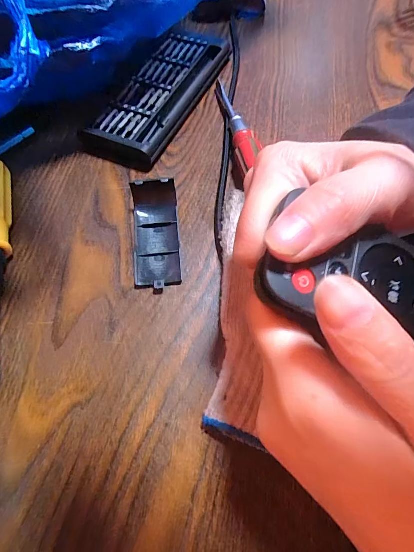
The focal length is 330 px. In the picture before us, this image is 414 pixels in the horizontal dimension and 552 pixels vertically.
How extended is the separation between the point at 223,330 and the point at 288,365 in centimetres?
8.3

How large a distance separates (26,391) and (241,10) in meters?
0.390

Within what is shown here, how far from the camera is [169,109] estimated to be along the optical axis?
264 millimetres

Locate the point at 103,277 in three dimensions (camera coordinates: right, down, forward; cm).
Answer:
(-6.6, 0.1, 20.9)

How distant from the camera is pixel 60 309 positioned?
200mm

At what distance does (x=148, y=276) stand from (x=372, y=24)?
13.43 inches

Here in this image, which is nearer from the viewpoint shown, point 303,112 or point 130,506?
point 130,506

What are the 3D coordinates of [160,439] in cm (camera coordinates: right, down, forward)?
(-2.4, 8.3, 16.6)

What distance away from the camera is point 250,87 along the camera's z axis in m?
0.290

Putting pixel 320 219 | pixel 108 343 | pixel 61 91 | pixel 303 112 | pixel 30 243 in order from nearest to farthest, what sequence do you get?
pixel 320 219
pixel 108 343
pixel 30 243
pixel 61 91
pixel 303 112

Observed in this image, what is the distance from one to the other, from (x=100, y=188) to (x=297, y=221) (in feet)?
0.613

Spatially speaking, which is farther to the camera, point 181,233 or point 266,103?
point 266,103

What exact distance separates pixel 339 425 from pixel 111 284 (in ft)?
0.513

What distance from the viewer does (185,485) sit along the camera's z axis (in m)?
0.157

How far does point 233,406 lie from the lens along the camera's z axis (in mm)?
160

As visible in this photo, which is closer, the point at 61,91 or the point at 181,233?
the point at 181,233

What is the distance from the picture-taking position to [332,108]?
0.918 ft

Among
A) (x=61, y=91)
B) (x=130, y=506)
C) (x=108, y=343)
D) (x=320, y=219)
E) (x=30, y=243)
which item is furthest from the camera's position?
(x=61, y=91)

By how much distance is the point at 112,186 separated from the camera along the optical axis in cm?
24.5

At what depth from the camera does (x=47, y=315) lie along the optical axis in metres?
0.199

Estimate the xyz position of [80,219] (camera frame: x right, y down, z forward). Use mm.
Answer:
(-89, -40, 233)

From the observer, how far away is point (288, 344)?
10.4 centimetres
